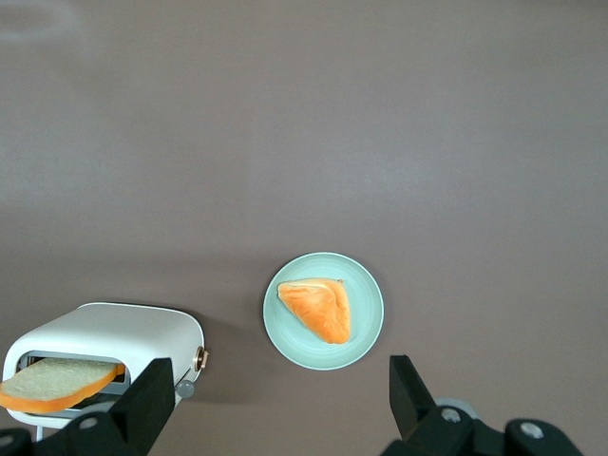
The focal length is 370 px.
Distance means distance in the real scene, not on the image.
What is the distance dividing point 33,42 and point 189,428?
71.9cm

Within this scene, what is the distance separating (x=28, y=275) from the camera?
0.634 metres

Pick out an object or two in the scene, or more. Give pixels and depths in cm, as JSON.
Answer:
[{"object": "bread", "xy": [58, 381], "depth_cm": 44.0}, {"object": "toaster", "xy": [104, 336], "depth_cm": 49.0}, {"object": "button", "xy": [185, 389], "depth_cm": 49.3}]

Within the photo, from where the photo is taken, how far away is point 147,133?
61.9cm

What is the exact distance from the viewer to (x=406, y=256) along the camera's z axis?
2.057 feet

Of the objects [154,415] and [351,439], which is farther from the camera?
[351,439]

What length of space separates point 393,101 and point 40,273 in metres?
0.678

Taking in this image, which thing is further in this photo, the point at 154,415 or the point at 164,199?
the point at 164,199

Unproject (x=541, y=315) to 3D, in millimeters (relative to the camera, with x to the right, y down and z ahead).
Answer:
(405, 152, 631)

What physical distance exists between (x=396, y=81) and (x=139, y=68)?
43.4cm

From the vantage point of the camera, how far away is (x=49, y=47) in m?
0.613

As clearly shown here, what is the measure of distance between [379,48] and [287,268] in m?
0.399

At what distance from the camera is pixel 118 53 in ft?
2.009

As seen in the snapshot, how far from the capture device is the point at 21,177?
2.049ft

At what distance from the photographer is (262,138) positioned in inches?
24.32

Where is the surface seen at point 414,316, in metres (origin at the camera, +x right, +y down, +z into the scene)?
(0.184, 0.152, 0.632)

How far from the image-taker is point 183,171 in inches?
24.49
